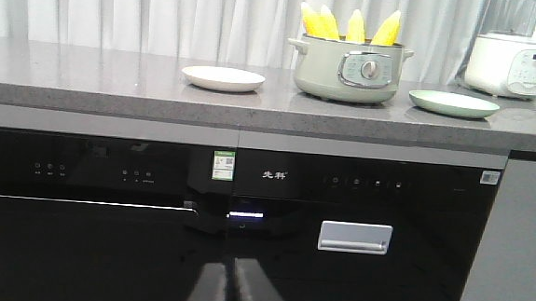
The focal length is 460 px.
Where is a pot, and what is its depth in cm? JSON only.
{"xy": [342, 70], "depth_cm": 101.1}
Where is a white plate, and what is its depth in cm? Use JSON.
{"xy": [207, 81], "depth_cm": 102.3}
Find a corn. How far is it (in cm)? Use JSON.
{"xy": [385, 36], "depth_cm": 110.8}
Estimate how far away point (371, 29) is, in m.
1.526
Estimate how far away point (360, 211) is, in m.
1.047
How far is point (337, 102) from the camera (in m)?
1.060
